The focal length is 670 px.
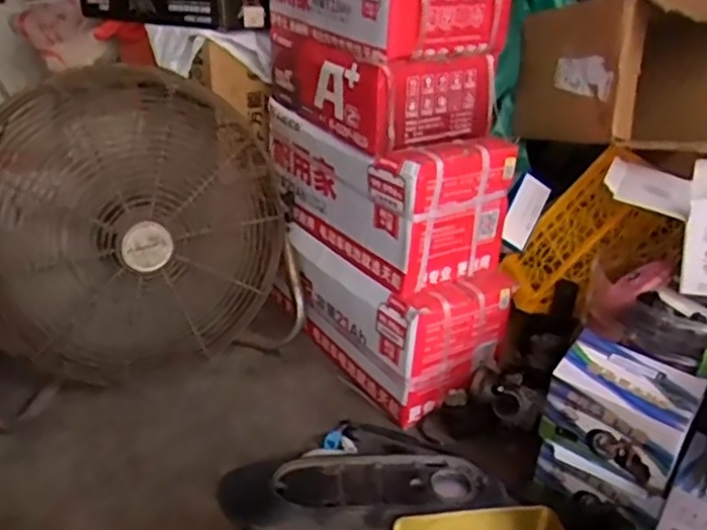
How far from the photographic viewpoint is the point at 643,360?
851mm

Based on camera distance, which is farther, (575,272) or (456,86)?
(575,272)

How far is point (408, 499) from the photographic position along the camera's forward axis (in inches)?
34.11

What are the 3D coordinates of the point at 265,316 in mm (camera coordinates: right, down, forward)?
(-167, 97, 1282)

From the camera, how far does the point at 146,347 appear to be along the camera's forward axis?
100.2cm

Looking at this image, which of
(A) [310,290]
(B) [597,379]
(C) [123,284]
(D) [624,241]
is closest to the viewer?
(B) [597,379]

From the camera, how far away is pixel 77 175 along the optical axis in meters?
0.87

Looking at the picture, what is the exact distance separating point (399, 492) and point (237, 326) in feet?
1.26

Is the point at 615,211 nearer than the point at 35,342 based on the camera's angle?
No

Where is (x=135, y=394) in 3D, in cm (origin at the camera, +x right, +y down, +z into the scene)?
(-33.8, 20.1, 104.4)

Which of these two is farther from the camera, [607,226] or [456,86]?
[607,226]

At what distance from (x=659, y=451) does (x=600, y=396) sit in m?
0.09

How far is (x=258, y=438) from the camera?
1.02 meters

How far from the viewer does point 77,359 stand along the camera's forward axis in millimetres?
938

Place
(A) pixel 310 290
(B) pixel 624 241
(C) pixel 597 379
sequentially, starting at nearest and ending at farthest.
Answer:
(C) pixel 597 379 → (B) pixel 624 241 → (A) pixel 310 290

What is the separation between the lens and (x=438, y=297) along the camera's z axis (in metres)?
0.99

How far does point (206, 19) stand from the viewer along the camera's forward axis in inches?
43.59

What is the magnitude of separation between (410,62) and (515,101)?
395 mm

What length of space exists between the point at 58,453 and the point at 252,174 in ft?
1.64

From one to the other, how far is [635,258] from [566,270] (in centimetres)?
10.8

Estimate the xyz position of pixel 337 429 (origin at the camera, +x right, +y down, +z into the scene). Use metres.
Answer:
(-0.024, 0.247, 1.013)

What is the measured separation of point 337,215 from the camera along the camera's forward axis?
42.93 inches

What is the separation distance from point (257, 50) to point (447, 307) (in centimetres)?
54.9
